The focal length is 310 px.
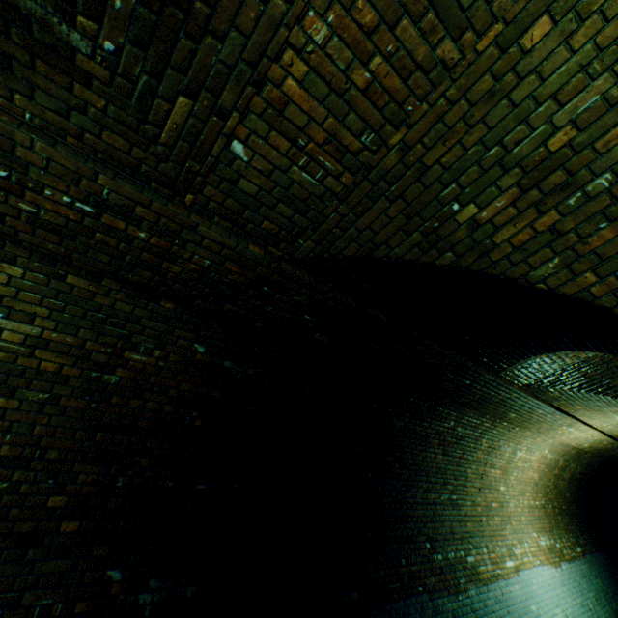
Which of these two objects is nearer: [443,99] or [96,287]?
[443,99]

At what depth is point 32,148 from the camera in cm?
172

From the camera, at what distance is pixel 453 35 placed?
1627 mm

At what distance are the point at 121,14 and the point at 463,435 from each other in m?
7.42

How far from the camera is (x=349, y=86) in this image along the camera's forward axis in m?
1.75

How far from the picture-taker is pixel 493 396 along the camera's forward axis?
17.2 feet

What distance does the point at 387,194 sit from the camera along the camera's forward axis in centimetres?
223

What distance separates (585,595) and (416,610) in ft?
24.4

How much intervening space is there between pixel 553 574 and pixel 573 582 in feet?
3.54

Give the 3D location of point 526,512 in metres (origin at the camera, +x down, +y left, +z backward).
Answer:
(5.47, -5.86, -8.31)

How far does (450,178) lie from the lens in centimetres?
210

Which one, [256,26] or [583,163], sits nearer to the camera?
[256,26]

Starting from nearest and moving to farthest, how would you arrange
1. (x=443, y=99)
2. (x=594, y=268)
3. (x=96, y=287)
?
(x=443, y=99) → (x=594, y=268) → (x=96, y=287)

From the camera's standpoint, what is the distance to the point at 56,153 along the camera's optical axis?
1750mm

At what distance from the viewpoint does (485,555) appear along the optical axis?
21.0 feet

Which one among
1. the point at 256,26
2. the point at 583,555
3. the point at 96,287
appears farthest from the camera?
the point at 583,555

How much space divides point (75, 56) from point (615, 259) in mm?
3150

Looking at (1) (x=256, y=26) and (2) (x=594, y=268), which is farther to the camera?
(2) (x=594, y=268)

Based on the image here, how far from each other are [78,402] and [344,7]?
139 inches

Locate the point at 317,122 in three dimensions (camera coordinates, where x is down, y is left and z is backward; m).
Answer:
(-1.13, -0.05, -1.87)

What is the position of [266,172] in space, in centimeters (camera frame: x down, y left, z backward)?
(-92, 28, -207)

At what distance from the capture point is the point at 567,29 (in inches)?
63.1

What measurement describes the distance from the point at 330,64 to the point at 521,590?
985cm
